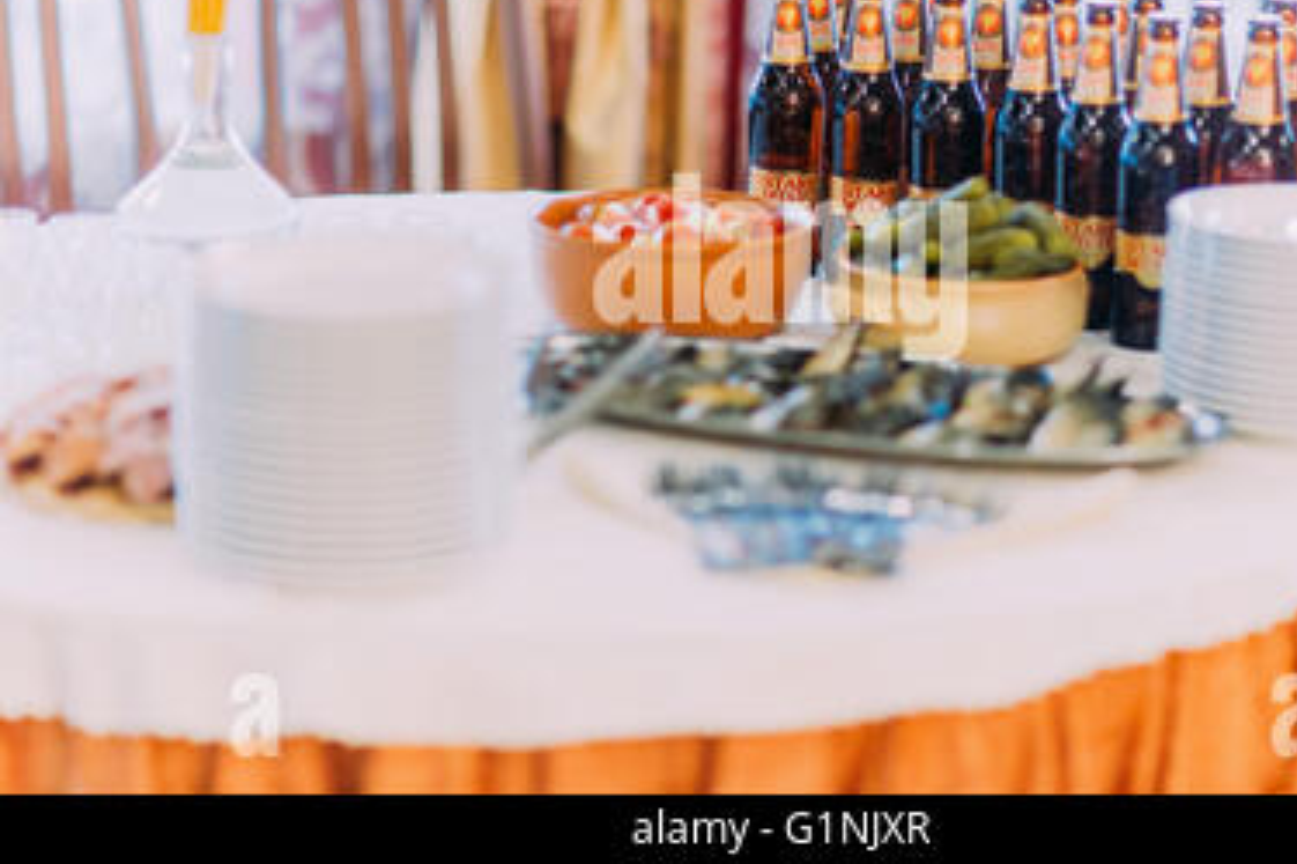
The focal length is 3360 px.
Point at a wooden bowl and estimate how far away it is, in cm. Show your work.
Pixel: (671, 275)
Edge pixels: (539, 268), (806, 279)
Apparent size = √((806 - 539)² + (279 - 268)²) = 267 px
True size ≈ 19.2 cm
Depth = focal length · true size / apparent size = 3360 · 19.2 / 267 = 241.6 cm
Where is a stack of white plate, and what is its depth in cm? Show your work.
Pixel: (341, 411)
Edge pixels: (296, 584), (390, 234)
Apparent size = √((390 - 296)² + (584 - 234)²) = 362 px
True size ≈ 21.4 cm
Depth = focal length · true size / apparent size = 3360 · 21.4 / 362 = 198.6 cm
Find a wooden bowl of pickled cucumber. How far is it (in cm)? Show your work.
Pixel: (965, 279)
Edge pixels: (834, 261), (1087, 293)
Apparent size = √((1087 - 834)² + (293 - 261)²) = 255 px
True size ≈ 18.2 cm
Depth = focal length · true size / apparent size = 3360 · 18.2 / 255 = 239.8 cm
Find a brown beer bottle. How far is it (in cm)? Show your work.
Pixel: (1149, 185)
Edge pixels: (1132, 345), (1170, 19)
Apparent size = √((1170 - 1132)² + (345 - 19)²) = 328 px
True size ≈ 24.0 cm
Depth = focal length · true size / apparent size = 3360 · 24.0 / 328 = 245.9 cm
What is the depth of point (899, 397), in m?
2.247
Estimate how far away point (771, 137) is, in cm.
272.9
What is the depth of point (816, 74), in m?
2.729
